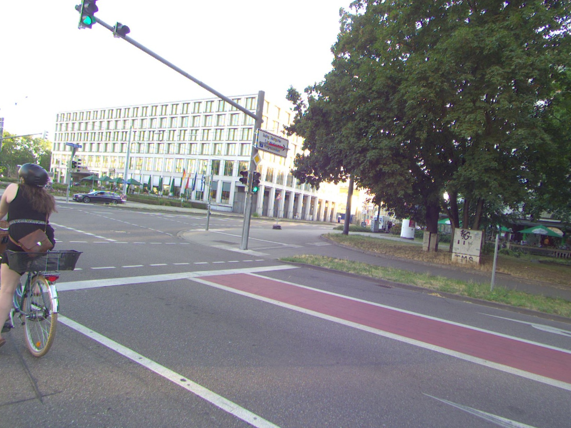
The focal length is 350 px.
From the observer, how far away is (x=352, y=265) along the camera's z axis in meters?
13.0

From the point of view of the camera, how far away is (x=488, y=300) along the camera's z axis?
895 cm

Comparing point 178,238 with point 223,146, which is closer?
point 178,238

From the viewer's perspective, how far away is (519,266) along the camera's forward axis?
15442mm

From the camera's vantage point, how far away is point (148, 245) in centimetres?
1278

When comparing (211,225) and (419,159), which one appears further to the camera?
(211,225)

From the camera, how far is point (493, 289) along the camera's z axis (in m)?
9.71

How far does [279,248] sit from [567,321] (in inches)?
430

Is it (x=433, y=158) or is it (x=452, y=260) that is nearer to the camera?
(x=433, y=158)

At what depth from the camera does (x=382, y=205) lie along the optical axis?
889 inches

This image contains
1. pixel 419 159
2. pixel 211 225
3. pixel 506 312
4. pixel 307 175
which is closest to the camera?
pixel 506 312

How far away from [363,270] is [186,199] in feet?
204

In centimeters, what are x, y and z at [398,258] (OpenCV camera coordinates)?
(527, 198, 1607)

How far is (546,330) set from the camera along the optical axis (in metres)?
6.77

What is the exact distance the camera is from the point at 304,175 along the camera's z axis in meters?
19.3

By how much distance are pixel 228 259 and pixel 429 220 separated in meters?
14.2

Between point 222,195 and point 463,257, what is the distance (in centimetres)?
6216

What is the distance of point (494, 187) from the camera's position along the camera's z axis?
11661 mm

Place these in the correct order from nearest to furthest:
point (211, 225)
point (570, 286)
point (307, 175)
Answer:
point (570, 286), point (307, 175), point (211, 225)

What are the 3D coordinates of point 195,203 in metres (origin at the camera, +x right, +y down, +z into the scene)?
(-16.31, -1.86, 65.40)

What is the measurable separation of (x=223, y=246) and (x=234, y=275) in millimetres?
6829

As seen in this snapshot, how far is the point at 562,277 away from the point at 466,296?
8001mm

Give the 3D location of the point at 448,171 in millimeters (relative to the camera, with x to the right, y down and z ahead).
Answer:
(7477, -1888, 15803)
